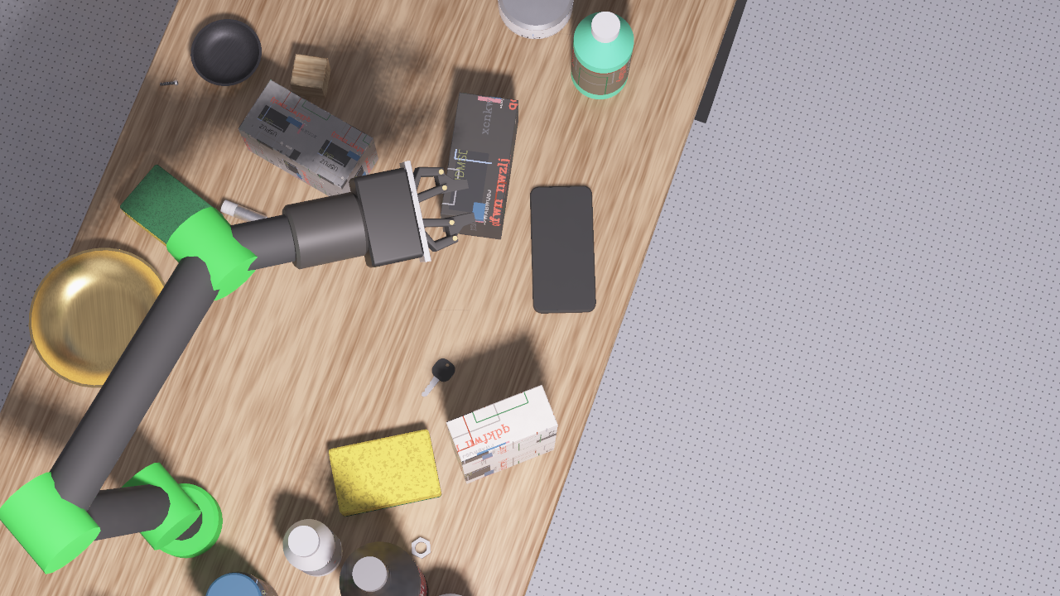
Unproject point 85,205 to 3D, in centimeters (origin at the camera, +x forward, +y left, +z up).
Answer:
(267.2, 67.6, 14.1)

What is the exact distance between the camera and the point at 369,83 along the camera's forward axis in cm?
196.8

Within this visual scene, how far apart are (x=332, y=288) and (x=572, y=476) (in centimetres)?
77.7

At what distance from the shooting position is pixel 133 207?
190.0 cm

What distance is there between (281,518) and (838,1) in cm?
136.2

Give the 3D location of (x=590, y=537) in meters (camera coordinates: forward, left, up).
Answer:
(2.567, -0.089, -0.351)

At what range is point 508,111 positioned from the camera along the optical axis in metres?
1.883

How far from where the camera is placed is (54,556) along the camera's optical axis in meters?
1.433

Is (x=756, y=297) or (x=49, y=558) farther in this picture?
(x=756, y=297)

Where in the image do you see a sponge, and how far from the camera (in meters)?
(161, 204), 1.901 meters

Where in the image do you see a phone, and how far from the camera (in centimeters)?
(562,249), 191.9 centimeters

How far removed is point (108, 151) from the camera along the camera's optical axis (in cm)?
269.2

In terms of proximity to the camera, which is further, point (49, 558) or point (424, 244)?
point (424, 244)

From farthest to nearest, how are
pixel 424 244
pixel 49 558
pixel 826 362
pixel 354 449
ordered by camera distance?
pixel 826 362 → pixel 354 449 → pixel 424 244 → pixel 49 558

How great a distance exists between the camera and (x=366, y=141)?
6.147 ft

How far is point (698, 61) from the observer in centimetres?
197.7

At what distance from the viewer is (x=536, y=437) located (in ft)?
5.682

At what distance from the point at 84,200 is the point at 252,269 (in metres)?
1.174

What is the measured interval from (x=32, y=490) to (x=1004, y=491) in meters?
1.598
